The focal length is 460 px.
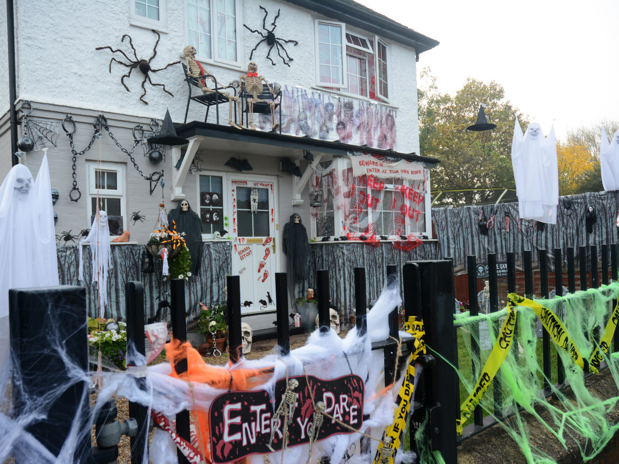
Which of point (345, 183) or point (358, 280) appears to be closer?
point (358, 280)

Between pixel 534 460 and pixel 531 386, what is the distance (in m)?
0.37

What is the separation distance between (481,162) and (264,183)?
20.1 metres

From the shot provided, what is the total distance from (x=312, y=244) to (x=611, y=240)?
7140mm

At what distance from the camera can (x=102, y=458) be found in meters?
1.06

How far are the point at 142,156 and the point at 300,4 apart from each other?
484cm

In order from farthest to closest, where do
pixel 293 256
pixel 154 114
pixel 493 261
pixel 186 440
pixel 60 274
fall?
pixel 293 256, pixel 154 114, pixel 60 274, pixel 493 261, pixel 186 440

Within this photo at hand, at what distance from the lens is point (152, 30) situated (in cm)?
753

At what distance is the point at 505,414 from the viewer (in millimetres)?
2079

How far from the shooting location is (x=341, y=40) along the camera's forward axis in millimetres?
10228

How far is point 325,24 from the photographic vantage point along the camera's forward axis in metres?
10.1

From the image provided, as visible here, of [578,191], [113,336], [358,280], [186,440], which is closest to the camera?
[186,440]

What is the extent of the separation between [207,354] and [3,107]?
16.9 feet

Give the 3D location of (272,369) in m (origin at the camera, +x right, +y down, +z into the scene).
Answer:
(-0.11, 0.39, 1.32)

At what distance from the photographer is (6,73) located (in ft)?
23.9

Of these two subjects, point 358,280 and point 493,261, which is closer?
point 358,280

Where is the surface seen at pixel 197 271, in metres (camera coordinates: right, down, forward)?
(-1.85, 0.65, 7.53)

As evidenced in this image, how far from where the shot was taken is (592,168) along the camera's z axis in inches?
1210

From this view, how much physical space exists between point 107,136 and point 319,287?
6.64 metres

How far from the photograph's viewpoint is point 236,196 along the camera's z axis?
8727mm

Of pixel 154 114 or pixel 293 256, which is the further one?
pixel 293 256

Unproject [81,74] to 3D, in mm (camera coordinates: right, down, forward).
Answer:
(-3445, -2383, 6902)

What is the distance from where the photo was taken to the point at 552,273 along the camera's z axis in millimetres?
10786
